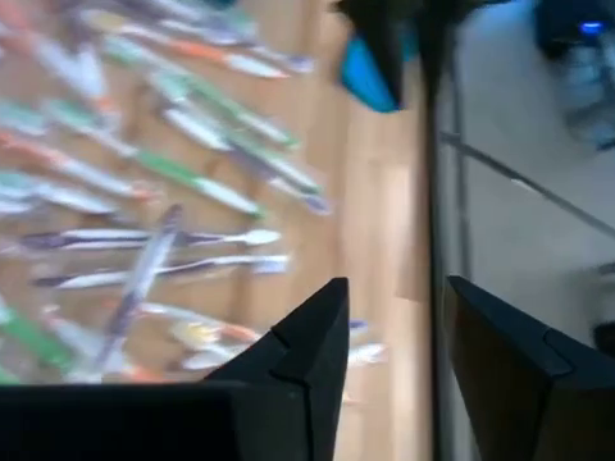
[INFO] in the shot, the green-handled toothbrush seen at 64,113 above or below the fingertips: above
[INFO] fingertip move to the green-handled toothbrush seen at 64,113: 238 millimeters to the left, 28 millimeters up, 227 millimeters forward
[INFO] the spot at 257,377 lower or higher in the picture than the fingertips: lower
